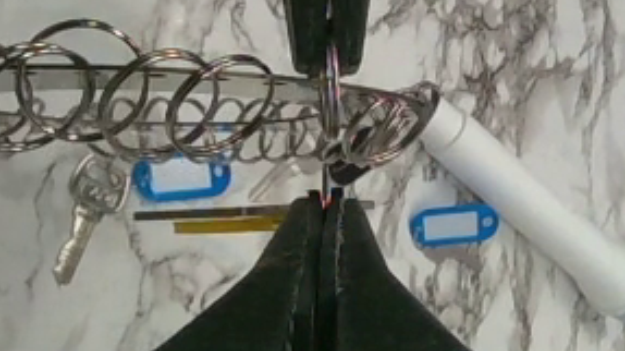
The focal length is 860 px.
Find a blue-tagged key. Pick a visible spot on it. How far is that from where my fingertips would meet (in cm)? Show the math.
Where the fingertips would meet: at (327, 218), depth: about 14.9 cm
Blue-tagged key: at (451, 225), depth: about 47.3 cm
Ahead = object depth - fingertip depth = 47.3 - 14.9 = 32.4 cm
Right of the fingertips: about 5.5 cm
Down from the fingertips: about 4.7 cm
Total distance = sqrt(ahead^2 + right^2 + down^2) = sqrt(32.4^2 + 5.5^2 + 4.7^2) = 33.2 cm
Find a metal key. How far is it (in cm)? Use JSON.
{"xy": [99, 186], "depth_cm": 35.3}
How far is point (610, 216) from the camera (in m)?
0.62
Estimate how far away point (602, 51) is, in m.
0.64
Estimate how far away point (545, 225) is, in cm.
51.2
